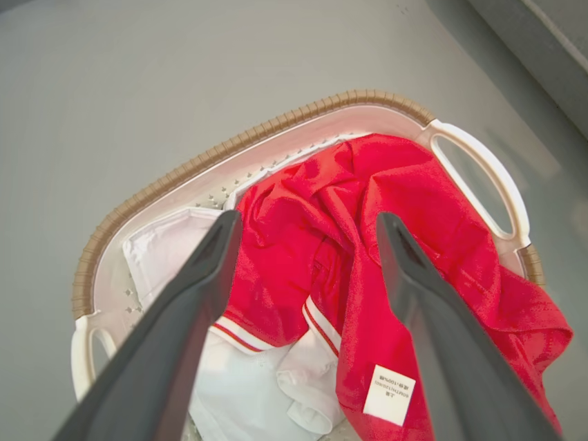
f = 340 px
**Question:** camera distance: point (36, 112) less than the white label near (388, 394)?
**Answer:** no

**Question:** What depth would a depth sensor at the camera report for point (305, 90) in cm? Say it as you would aloud.
**Answer:** forty-five centimetres

**Question:** Taking point (106, 234) as the reference, how far behind it is point (374, 110) in depth in cm? Say it as you would aloud.
**Answer:** five centimetres

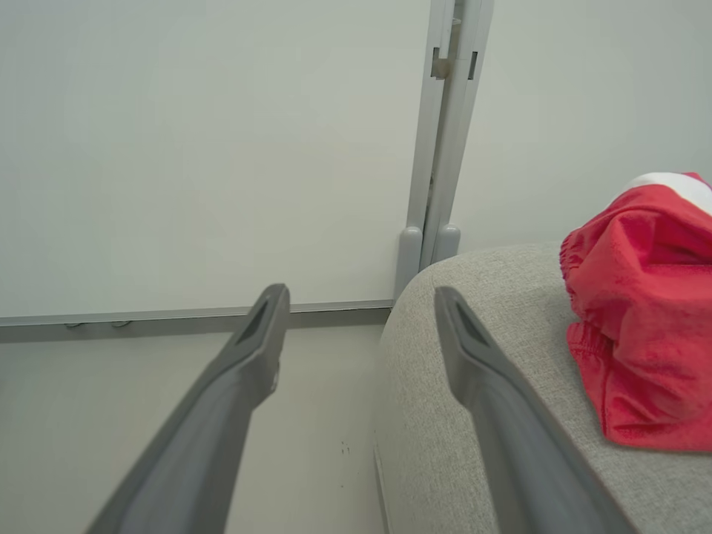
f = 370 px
**Question:** camera distance: point (650, 487) less than point (570, 216)?
**Answer:** yes

**Question:** What depth would a depth sensor at the camera report for the metal post near (442, 149) in cm? Say it as you would aloud.
**Answer:** fifty-eight centimetres

**Question:** Taking point (231, 358) as the reference, how far behind it is point (259, 449) in depth in cm? Say it as you would aloud.
**Answer:** forty-four centimetres

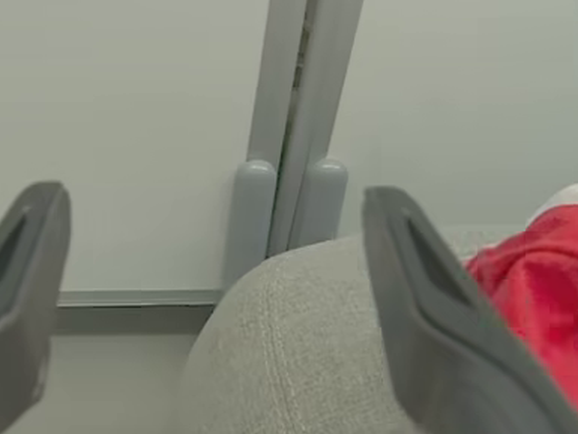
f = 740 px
**Question:** What depth would a depth sensor at the camera report for point (421, 87) in cm? Say it as you would aloud.
**Answer:** sixty-eight centimetres

